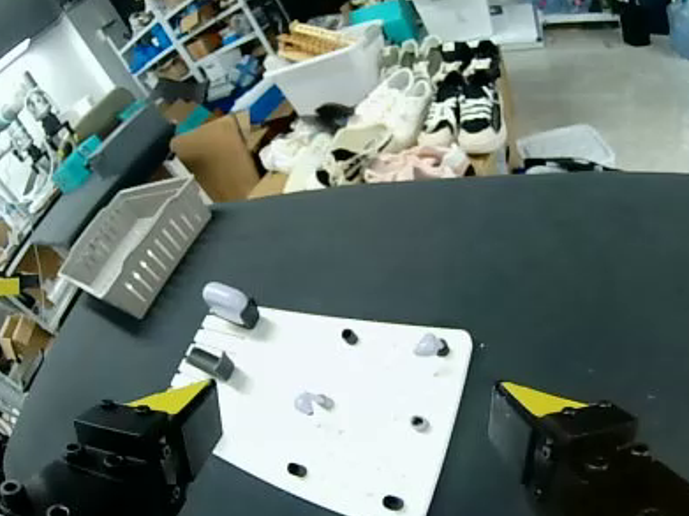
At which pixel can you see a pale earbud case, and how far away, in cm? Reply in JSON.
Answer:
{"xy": [226, 305], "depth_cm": 34.2}

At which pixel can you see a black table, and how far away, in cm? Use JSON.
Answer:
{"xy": [631, 266], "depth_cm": 24.1}

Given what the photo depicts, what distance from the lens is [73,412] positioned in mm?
432

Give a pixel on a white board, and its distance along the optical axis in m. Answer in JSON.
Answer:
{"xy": [367, 464], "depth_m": 0.237}

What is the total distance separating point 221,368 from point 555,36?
3.123 meters

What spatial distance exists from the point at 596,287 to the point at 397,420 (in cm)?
18.8

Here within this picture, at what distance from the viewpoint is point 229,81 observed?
3.269 meters

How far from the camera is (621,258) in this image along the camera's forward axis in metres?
0.251

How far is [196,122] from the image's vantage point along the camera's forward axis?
3014mm

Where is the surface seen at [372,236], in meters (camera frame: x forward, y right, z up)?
(0.399, 0.030, 0.023)

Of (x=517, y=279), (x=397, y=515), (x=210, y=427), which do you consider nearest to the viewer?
(x=210, y=427)

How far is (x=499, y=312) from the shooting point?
277mm

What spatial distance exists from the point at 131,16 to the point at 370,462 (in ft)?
16.779

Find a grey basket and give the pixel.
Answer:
[133, 243]

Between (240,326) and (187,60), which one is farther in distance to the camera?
(187,60)

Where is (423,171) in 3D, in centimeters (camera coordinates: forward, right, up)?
(70.6, 15.5, 17.0)

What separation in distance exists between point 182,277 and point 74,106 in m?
4.367

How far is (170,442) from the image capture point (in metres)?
0.070

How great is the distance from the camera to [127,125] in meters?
1.258

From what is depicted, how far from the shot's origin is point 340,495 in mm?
227

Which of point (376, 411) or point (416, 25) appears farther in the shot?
point (416, 25)
